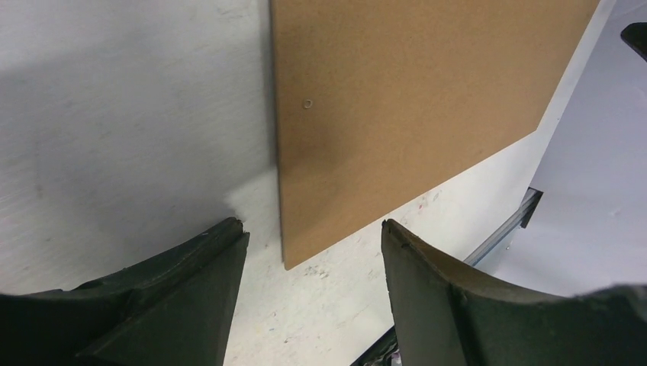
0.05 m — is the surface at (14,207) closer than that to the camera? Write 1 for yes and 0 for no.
0
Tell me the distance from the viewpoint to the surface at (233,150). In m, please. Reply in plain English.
The z-distance from the camera to the surface at (233,150) is 0.128 m.
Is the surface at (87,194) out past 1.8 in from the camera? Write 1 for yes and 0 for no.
1
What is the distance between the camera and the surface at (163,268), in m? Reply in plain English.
Seen from the camera, the surface at (163,268) lies at a depth of 0.086 m.
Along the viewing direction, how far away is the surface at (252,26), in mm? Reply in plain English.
Measured from the camera, the surface at (252,26) is 107 mm away.
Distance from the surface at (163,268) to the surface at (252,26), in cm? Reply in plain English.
A straight line from the surface at (252,26) to the surface at (163,268) would be 7.9 cm long.
